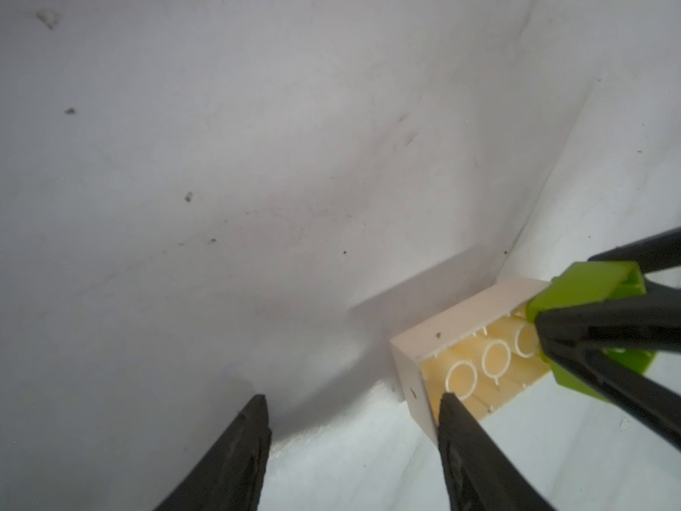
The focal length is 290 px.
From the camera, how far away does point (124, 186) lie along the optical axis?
0.08m

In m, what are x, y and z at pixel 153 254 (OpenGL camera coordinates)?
(-0.054, 0.000, -0.086)

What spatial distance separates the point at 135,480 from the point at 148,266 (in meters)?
0.06

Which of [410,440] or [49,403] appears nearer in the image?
[49,403]

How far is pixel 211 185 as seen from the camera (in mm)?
88

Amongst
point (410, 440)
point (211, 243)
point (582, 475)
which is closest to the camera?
point (211, 243)

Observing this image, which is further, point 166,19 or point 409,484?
point 409,484

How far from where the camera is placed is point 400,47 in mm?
99

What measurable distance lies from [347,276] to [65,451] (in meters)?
0.09

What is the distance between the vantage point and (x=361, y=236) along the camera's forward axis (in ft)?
0.33

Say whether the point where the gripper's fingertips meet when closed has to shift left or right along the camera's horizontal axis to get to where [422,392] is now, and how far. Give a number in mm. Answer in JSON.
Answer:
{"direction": "right", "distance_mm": 22}

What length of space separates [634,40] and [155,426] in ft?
0.84

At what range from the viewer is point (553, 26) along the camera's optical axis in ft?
0.39

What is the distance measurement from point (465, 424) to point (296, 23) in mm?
123

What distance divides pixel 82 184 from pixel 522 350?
0.14 m

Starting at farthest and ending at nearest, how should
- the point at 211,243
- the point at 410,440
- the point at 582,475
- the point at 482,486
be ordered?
1. the point at 582,475
2. the point at 410,440
3. the point at 211,243
4. the point at 482,486

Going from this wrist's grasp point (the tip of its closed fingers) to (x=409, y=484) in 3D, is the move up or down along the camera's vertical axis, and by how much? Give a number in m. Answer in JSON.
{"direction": "down", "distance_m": 0.039}

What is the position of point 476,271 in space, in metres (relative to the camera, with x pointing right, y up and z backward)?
(0.057, -0.006, -0.116)

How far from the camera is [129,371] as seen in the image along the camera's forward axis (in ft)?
0.29

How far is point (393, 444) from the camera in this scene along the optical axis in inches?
4.50

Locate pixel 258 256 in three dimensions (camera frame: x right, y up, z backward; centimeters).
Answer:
(-2.6, 0.0, -9.4)

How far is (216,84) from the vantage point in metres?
0.09

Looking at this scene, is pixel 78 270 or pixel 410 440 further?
pixel 410 440

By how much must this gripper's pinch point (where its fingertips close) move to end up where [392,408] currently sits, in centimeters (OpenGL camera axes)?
(1.6, -0.8, -1.7)

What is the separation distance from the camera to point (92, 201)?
81 mm

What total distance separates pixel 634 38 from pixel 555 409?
0.582ft

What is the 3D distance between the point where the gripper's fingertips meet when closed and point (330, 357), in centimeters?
1.8
